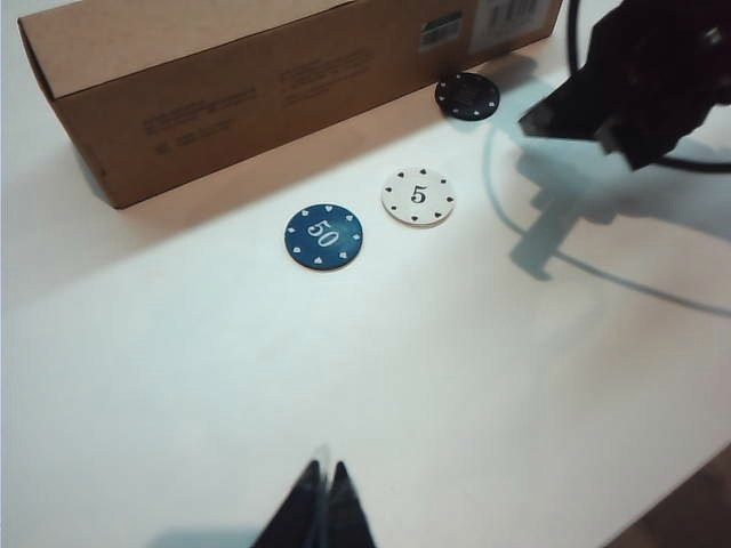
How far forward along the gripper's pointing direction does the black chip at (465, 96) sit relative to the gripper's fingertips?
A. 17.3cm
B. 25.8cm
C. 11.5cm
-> B.
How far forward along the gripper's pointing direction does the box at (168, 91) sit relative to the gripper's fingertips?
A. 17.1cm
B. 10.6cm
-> A.
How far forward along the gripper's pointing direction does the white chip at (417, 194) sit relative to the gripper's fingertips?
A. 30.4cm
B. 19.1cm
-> B.
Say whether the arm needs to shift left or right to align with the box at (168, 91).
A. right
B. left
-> B.
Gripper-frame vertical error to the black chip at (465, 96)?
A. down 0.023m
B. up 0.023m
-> B.
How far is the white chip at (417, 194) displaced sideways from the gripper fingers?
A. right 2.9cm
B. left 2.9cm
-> A.
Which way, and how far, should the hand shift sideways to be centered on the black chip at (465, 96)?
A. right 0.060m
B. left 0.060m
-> A.
